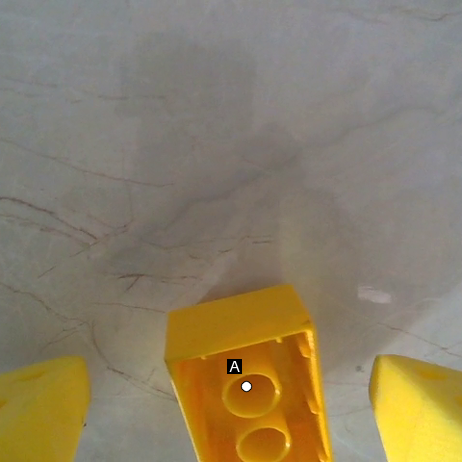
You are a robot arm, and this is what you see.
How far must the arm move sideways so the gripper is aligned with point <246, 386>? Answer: right: 0.4 cm
